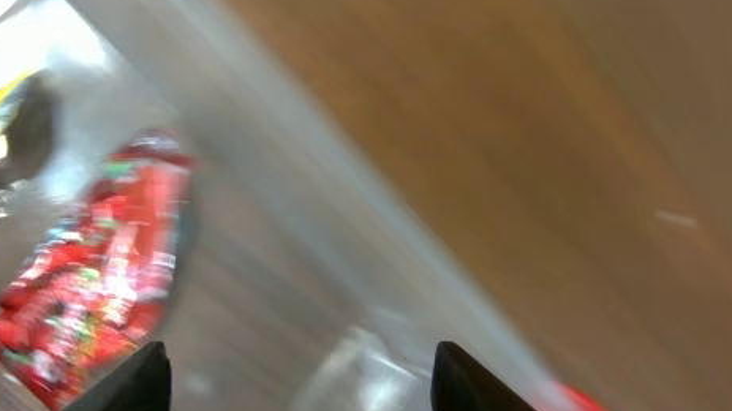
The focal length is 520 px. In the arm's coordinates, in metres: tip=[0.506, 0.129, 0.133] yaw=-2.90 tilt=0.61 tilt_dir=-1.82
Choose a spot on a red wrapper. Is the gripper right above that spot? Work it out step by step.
Red wrapper: pixel (75, 313)
Going straight down, the gripper lands at: (200, 280)
Gap right in the image ≈ -0.051 m
Gap up in the image ≈ -0.011 m
Image right, in the arm's axes = (cos(yaw), sin(yaw)) = (cos(-2.90), sin(-2.90)) = (-0.971, -0.239)
Image up, in the arm's axes = (-sin(yaw), cos(yaw)) = (0.239, -0.971)
Move = gap right * image right + gap up * image up = -0.051 * (-0.971, -0.239) + (-0.011) * (0.239, -0.971) = (0.047, 0.023) m
Target = tip + move = (0.506, 0.129) + (0.047, 0.023) = (0.553, 0.152) m
Length of the move = sqrt(0.047^2 + 0.023^2) = 0.052 m
Lined up (within 0.02 m)? 0.052 >= 0.02, so no
